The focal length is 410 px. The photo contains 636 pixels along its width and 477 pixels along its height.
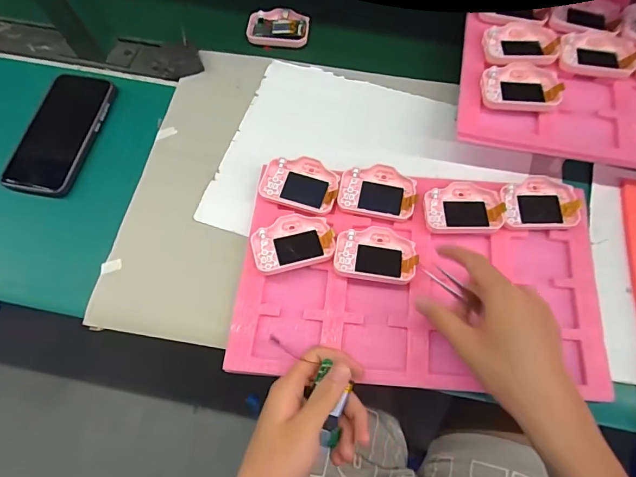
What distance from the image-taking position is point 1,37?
1.952 feet

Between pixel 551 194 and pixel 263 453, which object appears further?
pixel 551 194

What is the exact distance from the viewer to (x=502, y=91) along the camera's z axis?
0.44 metres

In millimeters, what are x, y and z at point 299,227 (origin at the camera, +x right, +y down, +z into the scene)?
(-19, -12, 452)

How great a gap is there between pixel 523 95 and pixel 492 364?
1.004ft

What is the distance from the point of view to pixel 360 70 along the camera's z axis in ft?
1.80

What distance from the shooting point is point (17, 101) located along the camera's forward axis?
53.8 cm

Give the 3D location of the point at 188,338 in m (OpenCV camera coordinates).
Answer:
(-0.133, 0.103, 0.439)

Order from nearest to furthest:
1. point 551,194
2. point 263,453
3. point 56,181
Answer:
point 263,453
point 551,194
point 56,181

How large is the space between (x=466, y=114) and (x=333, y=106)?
17.9 cm

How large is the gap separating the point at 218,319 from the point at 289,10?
1.439 ft

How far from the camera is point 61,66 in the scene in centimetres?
56.7

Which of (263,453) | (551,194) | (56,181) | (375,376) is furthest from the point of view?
(56,181)

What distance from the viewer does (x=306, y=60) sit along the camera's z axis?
0.57m

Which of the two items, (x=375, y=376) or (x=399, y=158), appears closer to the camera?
(x=375, y=376)

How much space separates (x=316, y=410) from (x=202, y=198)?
0.28 metres

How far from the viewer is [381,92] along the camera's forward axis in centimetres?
53.2

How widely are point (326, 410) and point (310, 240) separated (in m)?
0.18

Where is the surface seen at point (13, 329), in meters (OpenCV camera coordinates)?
(-0.863, 0.259, 1.249)

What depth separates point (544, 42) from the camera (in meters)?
0.47

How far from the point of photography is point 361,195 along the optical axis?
460 millimetres

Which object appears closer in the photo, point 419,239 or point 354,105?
point 419,239

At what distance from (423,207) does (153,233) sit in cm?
30.2
